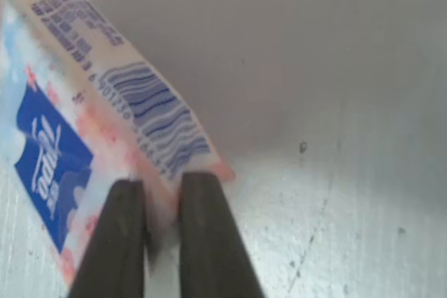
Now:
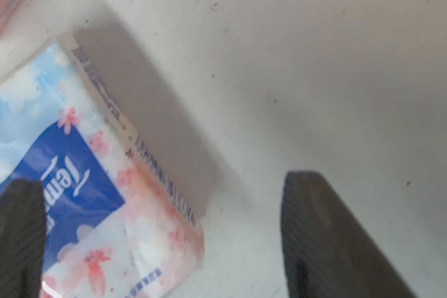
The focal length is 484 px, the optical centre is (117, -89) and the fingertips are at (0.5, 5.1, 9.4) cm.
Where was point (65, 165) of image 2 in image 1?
[42, 126]
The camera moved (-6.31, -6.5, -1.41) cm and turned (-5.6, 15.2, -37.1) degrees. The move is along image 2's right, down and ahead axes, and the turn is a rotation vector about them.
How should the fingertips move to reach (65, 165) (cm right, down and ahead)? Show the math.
In image 1: (42, 126)
Lens distortion: small
Without the rotation = (42, 126) rotated by (5.6, -15.2, 37.1) degrees = (-199, -42)
Parallax in x = -199 − 65 = -264 px
Pixels from centre = -199 − 117 = -316 px
Depth = (focal length × move right − pixels from centre × move ahead) / parallax = (484 × (-6.31) − (-316) × (-1.41)) / (-264) = (-3054.04 − 445.56) / (-264) = -3499.6 / (-264) = 13.3 cm
Right of the camera ≈ -1.4 cm
Down from the camera ≈ 6.5 cm
From the fingertips = (right, down, depth) − fingertips = (-1.4, 6.5, 13.3) − (0.5, 5.1, 9.4) = (-1.9, 1.4, 3.9) cm
Between the fingers? no
